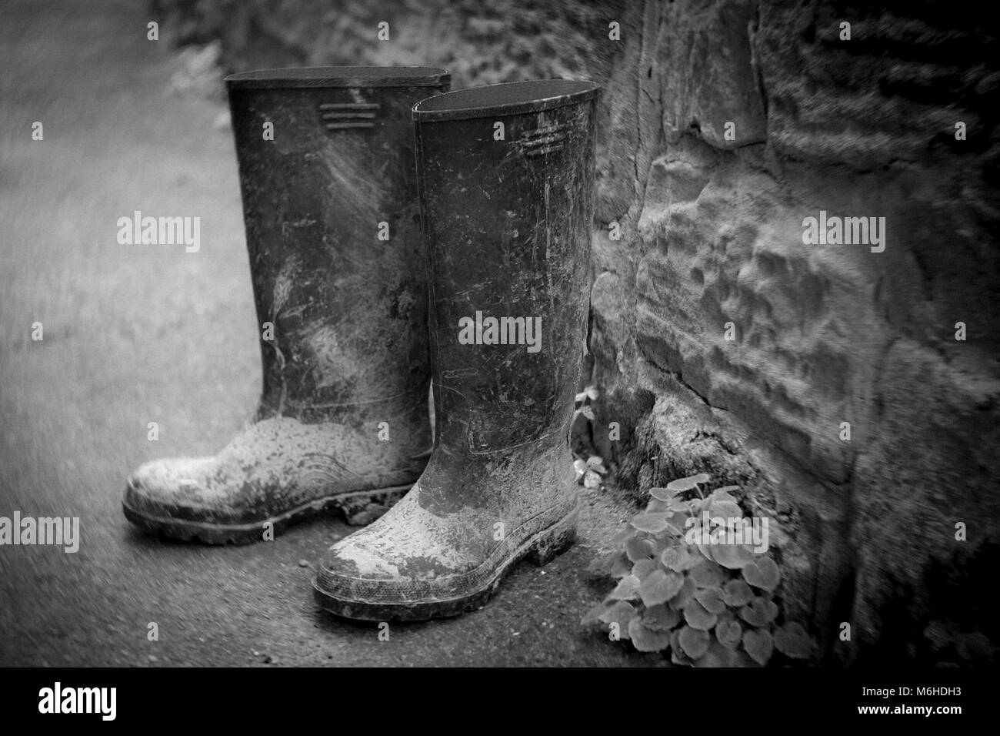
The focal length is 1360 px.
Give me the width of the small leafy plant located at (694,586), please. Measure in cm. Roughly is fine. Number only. 15
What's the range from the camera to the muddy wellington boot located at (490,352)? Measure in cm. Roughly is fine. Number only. 95
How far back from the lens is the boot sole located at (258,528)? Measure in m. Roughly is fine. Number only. 1.04
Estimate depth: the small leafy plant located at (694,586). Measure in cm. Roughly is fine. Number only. 91
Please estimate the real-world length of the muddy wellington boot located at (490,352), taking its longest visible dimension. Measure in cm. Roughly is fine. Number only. 37
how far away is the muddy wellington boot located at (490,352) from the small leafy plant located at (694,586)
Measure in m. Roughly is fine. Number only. 0.21
